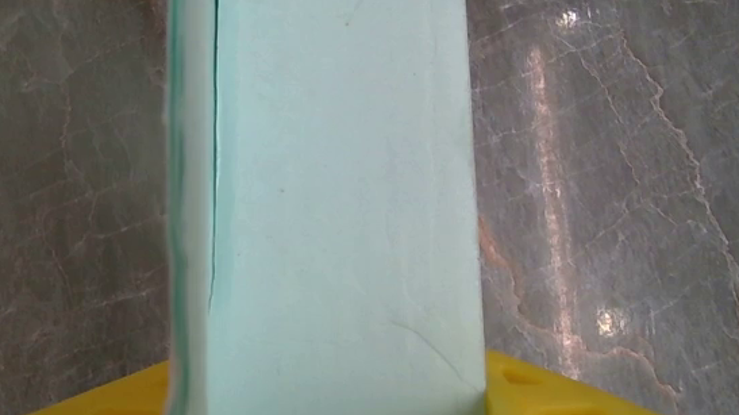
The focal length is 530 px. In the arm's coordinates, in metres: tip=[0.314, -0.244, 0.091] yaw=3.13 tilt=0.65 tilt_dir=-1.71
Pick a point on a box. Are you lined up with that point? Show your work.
Box: at (328, 195)
Going straight down, the gripper lands at: (343, 379)
Offset right in the picture ≈ -0.003 m
Offset up in the picture ≈ 0.029 m
Picture right, in the arm's axes = (cos(yaw), sin(yaw)) = (cos(3.13), sin(3.13)) = (-1.000, 0.012)
Picture up, in the arm's axes = (-sin(yaw), cos(yaw)) = (-0.012, -1.000)
Move = offset right × picture right + offset up × picture up = -0.003 × (-1.000, 0.012) + 0.029 × (-0.012, -1.000) = (0.003, -0.029) m
Goal = tip + move = (0.314, -0.244) + (0.003, -0.029) = (0.317, -0.273) m
Distance to move = √(0.003² + (-0.029)²) = 0.029 m
Lined up (within 0.02 m)? 0.029 ≥ 0.02, so no
